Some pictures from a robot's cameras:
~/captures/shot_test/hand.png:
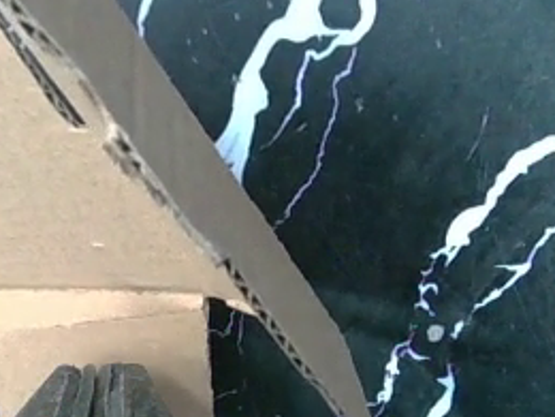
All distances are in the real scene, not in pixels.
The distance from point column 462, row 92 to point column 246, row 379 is seven centimetres.
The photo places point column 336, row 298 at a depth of sixteen centimetres.
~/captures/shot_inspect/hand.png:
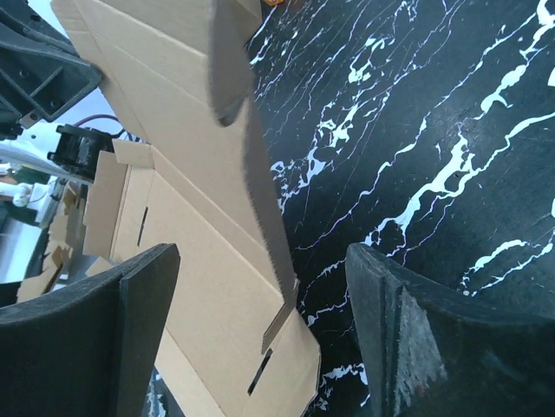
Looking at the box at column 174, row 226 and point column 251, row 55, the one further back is point column 251, row 55.
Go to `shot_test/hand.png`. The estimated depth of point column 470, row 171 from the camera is fourteen centimetres.
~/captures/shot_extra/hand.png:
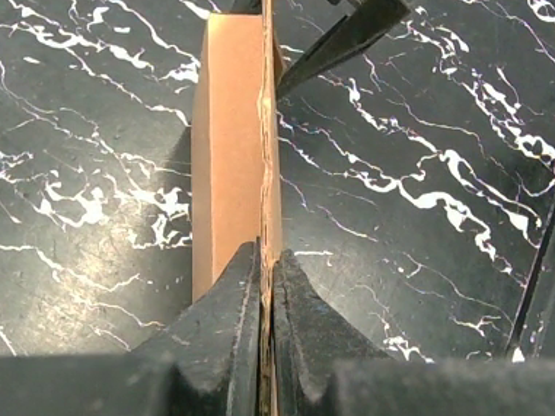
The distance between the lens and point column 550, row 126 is fifty-two centimetres.
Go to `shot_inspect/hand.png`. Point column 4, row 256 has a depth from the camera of two hundred thirty-five centimetres.
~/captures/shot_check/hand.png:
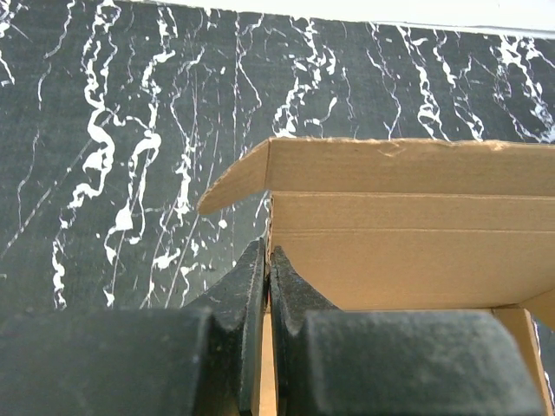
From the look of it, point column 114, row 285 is twenty-six centimetres from the camera.
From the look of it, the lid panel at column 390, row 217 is fifteen centimetres from the camera.
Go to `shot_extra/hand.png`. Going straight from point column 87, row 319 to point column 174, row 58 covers twenty centimetres.
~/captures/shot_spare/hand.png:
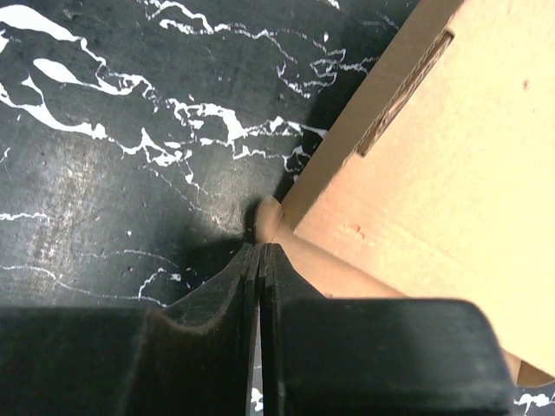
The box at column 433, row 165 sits thirteen centimetres from the camera.
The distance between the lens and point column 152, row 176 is fifteen centimetres.
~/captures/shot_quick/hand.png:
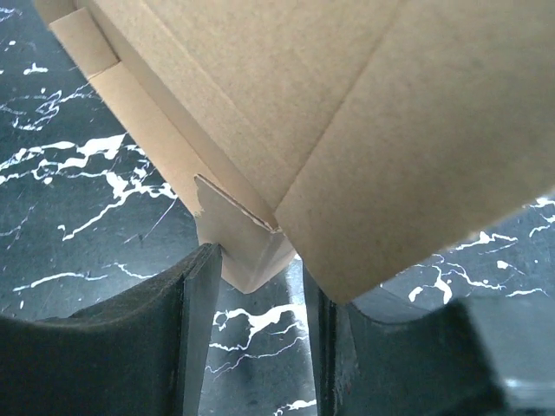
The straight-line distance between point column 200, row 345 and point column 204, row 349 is one centimetre.
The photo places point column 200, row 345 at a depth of twelve centimetres.
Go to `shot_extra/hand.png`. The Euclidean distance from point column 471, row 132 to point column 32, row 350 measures thirty-eight centimetres.
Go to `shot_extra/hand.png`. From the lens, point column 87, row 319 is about thirty-six centimetres away.
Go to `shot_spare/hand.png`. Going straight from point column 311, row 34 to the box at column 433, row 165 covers nine centimetres.
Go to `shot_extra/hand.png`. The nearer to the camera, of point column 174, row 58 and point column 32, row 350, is point column 32, row 350.
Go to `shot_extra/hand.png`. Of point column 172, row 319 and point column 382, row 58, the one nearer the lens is point column 172, row 319.
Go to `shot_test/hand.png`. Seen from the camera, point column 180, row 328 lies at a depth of sixteen centimetres.
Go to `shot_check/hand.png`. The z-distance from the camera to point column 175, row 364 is three centimetres.
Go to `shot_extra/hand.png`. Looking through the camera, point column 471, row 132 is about forty-nine centimetres away.
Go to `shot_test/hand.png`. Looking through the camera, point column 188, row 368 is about fifteen centimetres away.
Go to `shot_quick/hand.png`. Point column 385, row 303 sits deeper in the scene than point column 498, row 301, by four centimetres.
